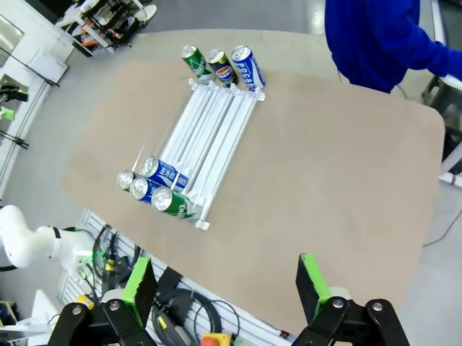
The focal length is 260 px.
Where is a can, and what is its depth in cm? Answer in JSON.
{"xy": [242, 57], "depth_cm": 57.8}
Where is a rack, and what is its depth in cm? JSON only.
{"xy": [201, 145], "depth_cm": 69.3}
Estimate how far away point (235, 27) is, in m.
2.06
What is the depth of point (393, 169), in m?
0.50
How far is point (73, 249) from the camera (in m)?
0.83
